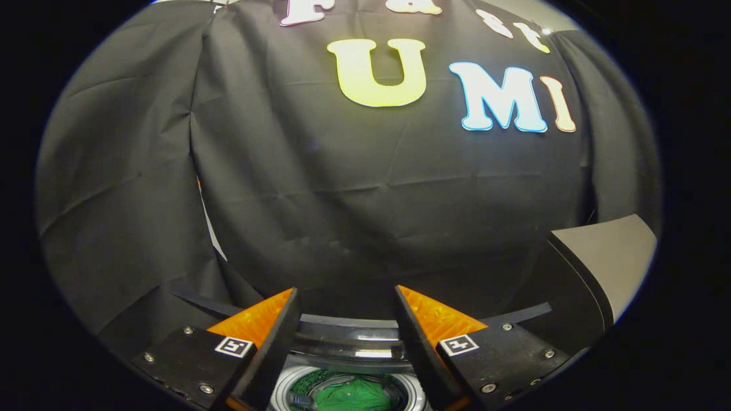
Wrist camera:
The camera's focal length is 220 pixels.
Depth of the surface at (231, 269) from the viewer? Answer in a sentence. -> From the lens, the surface at (231, 269) is about 0.638 metres away.
Depth of the surface at (262, 347) from the viewer? Answer in a sentence. -> From the lens, the surface at (262, 347) is about 0.070 metres away.
Depth of the surface at (263, 157) from the viewer? Answer in a sentence. -> From the lens, the surface at (263, 157) is about 0.579 metres away.
Depth of the surface at (410, 267) from the viewer? Answer in a sentence. -> From the lens, the surface at (410, 267) is about 0.743 metres away.
